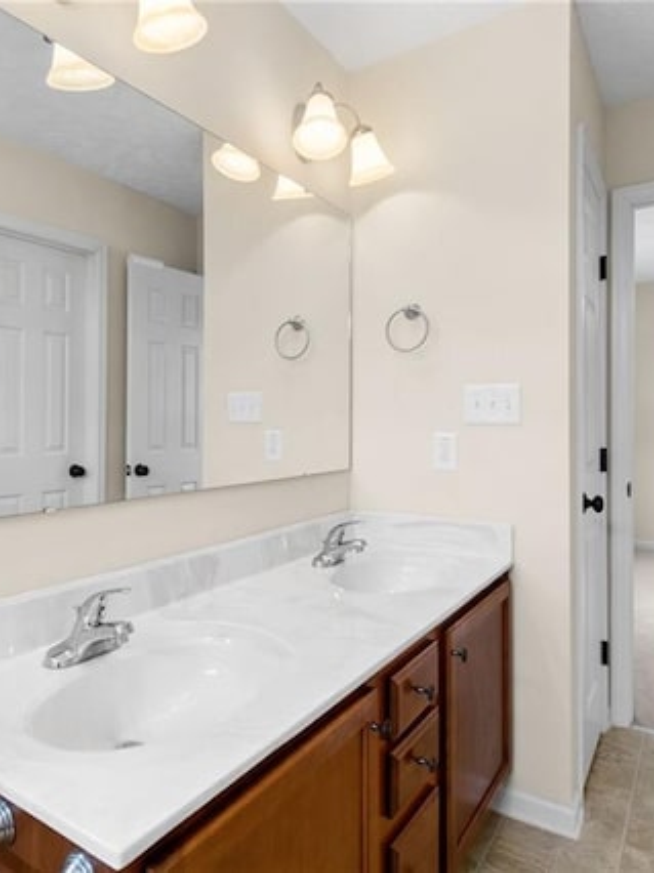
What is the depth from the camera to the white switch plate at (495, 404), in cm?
189.6
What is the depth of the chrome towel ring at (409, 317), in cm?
204.9
